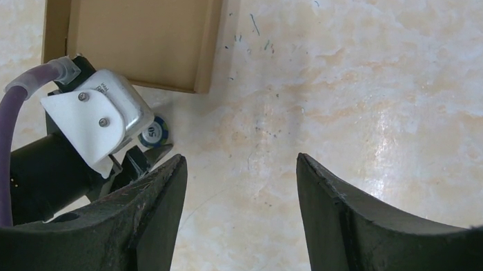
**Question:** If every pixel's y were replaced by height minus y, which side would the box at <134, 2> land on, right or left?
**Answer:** left

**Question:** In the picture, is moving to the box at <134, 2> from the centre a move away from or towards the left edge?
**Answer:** towards

